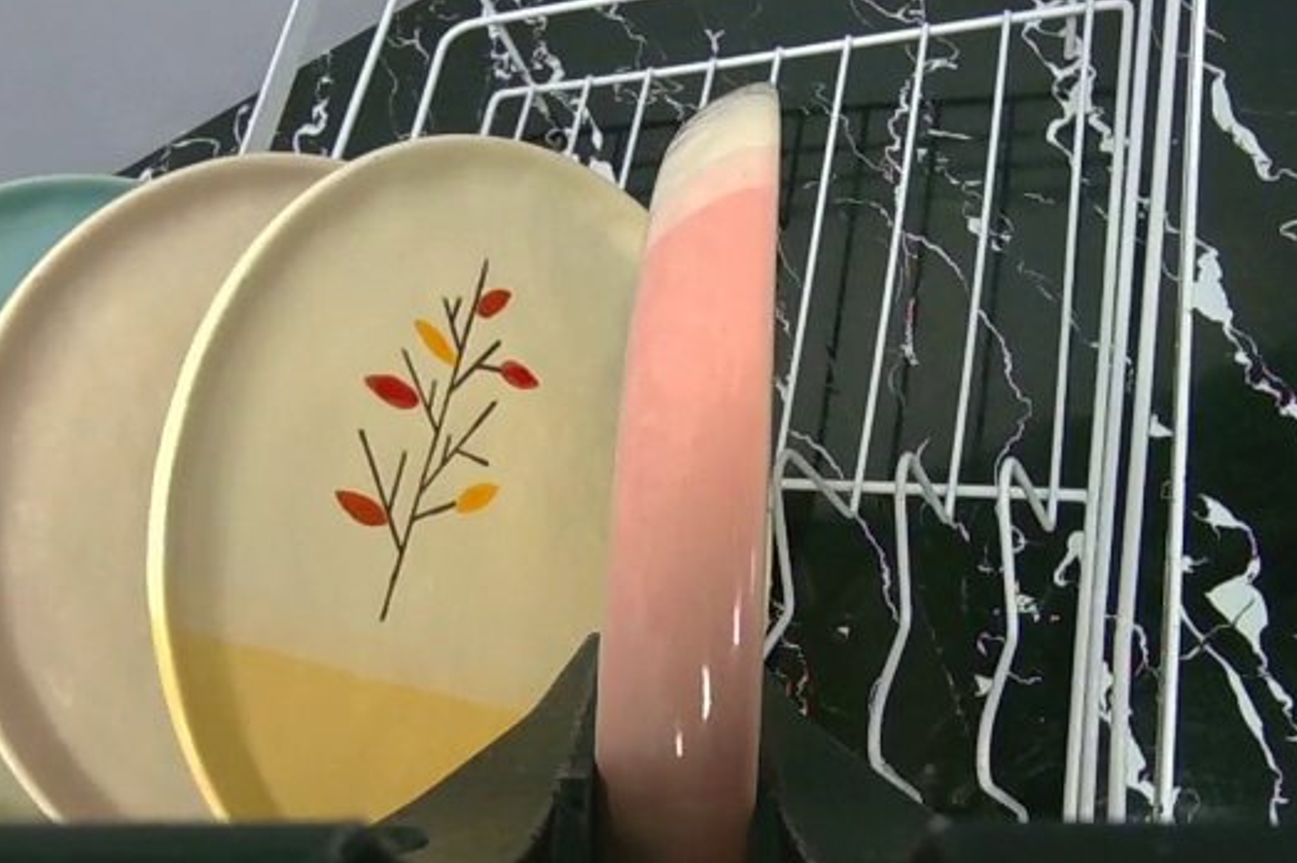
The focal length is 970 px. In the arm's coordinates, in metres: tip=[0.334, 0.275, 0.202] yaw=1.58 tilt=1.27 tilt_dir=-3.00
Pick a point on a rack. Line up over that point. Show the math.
Rack: at (1122, 53)
Spot straight below the gripper: (897, 794)
Error right in the picture ≈ 0.109 m
Error up in the picture ≈ 0.266 m
Picture right, in the arm's axes = (cos(yaw), sin(yaw)) = (cos(1.58), sin(1.58)) = (-0.009, 1.000)
Picture up, in the arm's axes = (-sin(yaw), cos(yaw)) = (-1.000, -0.009)
Move = error right × picture right + error up × picture up = 0.109 × (-0.009, 1.000) + 0.266 × (-1.000, -0.009) = (-0.267, 0.107) m
Goal = tip + move = (0.334, 0.275) + (-0.267, 0.107) = (0.067, 0.382) m
Distance to move = √((-0.267)² + 0.107²) = 0.288 m
Lined up already (within 0.02 m)? 0.288 ≥ 0.02, so no
